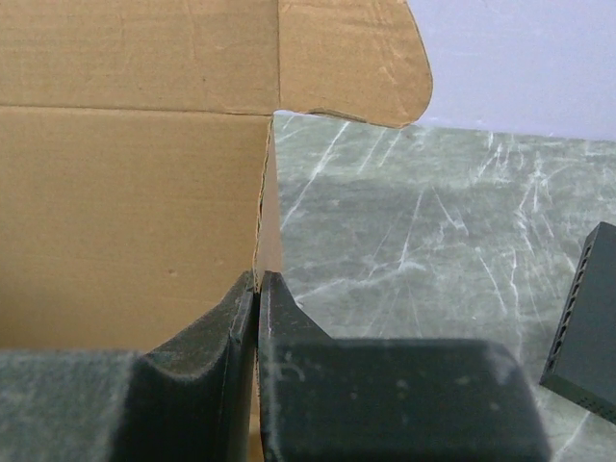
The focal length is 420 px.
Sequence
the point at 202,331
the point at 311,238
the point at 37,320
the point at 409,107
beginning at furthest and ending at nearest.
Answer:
the point at 311,238 → the point at 37,320 → the point at 409,107 → the point at 202,331

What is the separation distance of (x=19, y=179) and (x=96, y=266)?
0.184ft

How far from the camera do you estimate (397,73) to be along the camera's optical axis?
129 mm

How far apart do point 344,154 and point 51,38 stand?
0.352 m

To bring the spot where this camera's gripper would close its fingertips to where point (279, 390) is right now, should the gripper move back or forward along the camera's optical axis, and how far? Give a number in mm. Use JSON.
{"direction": "back", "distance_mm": 117}

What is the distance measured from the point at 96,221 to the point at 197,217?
54 mm

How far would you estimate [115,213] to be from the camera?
0.191 meters

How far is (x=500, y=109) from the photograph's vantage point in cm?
47.3

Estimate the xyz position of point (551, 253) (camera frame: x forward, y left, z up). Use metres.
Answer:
(0.390, -0.218, -0.020)

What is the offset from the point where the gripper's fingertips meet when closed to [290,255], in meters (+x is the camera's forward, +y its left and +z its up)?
(0.244, 0.001, -0.005)

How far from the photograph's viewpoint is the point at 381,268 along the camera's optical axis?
383 mm

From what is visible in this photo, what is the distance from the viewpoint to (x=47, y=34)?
0.483ft

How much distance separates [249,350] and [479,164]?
0.424 meters

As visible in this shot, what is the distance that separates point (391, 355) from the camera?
0.111ft

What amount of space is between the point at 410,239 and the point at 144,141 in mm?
289

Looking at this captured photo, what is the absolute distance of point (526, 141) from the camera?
0.480 m

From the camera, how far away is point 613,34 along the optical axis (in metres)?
0.396

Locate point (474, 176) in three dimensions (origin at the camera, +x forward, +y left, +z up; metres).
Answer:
(0.449, -0.173, 0.057)

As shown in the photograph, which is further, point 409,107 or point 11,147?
point 11,147

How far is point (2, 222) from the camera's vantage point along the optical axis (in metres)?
0.202

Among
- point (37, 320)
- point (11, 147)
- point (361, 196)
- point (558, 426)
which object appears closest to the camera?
point (11, 147)

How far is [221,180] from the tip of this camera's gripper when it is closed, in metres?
0.050

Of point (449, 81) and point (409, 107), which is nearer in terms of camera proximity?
point (409, 107)

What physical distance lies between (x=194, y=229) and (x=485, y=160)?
14.68 inches

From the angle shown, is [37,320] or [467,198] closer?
[37,320]

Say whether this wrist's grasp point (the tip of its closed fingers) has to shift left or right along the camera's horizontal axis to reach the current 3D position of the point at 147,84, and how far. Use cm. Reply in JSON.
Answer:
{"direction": "left", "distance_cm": 4.4}

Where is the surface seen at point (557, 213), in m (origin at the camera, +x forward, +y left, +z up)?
(0.418, -0.240, 0.017)
